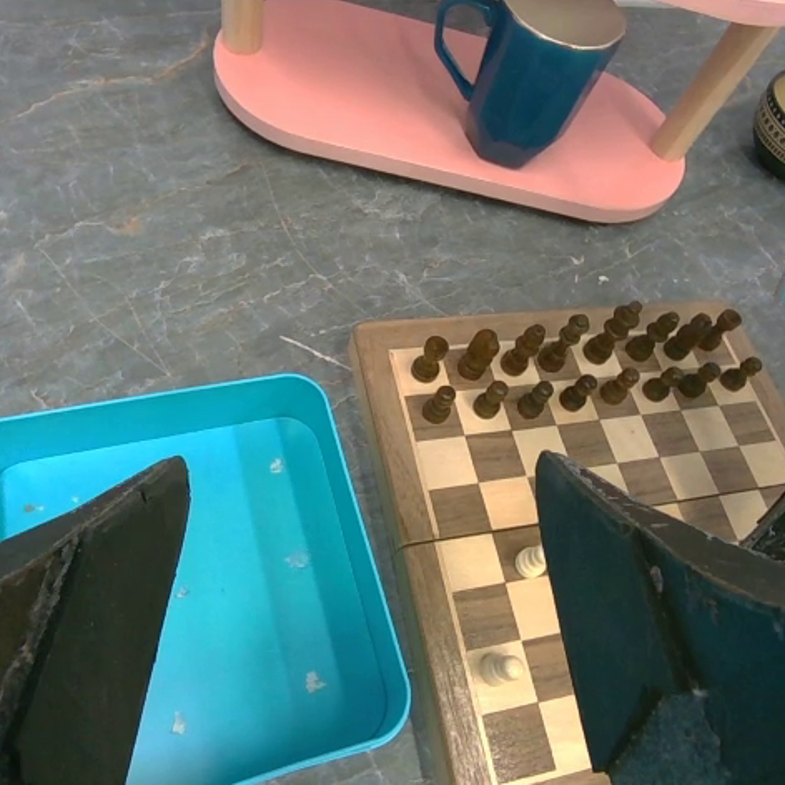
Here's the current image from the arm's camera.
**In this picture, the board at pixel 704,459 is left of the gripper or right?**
right

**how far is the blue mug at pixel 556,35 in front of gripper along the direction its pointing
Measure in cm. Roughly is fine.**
34 cm

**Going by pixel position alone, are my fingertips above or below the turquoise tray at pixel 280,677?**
above

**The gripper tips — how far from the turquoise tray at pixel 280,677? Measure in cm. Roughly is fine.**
22 cm

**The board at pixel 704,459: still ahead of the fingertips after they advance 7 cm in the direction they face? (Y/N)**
Y

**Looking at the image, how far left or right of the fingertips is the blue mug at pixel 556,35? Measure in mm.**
119 mm right

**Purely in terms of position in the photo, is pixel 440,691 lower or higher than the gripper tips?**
lower

